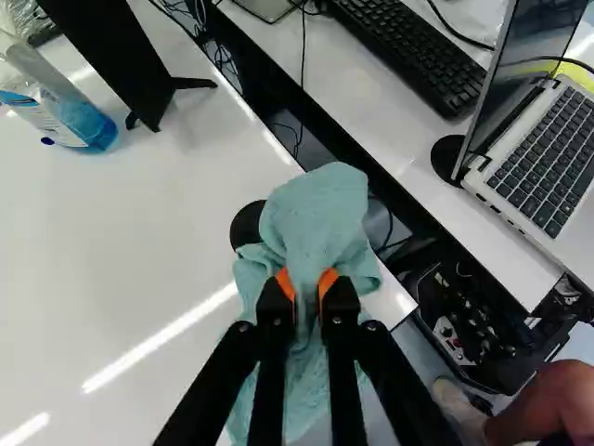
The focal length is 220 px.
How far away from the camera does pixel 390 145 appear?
12.69 inches

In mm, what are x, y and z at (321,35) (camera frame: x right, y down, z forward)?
(29, -350, 390)

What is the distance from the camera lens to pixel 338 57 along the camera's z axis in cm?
37.5

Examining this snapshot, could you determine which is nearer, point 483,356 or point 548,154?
point 548,154

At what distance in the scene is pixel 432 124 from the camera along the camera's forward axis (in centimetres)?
33.3

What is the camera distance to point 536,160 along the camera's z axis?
0.294m

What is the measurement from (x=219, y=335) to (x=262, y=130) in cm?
28.8

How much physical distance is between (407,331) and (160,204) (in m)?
1.019

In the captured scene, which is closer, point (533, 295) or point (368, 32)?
point (533, 295)

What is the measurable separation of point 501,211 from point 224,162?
0.371m

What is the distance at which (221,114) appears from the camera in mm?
347

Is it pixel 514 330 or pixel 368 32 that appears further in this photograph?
pixel 514 330

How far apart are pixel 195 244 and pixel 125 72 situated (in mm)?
199

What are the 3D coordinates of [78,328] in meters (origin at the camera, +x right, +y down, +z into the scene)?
(-0.264, 0.112, 0.250)

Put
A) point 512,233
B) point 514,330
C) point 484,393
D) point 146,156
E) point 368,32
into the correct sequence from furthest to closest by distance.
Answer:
point 484,393, point 514,330, point 368,32, point 146,156, point 512,233

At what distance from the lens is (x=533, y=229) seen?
263 millimetres

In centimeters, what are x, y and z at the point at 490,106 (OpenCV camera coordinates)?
(19.5, -13.3, 22.9)

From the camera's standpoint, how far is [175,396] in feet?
0.759

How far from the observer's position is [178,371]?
9.40 inches

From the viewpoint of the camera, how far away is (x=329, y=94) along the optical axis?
0.350 meters

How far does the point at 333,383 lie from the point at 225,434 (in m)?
0.210

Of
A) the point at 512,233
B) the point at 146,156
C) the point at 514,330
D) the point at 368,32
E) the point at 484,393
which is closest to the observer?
the point at 512,233

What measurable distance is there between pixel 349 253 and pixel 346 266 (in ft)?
0.037
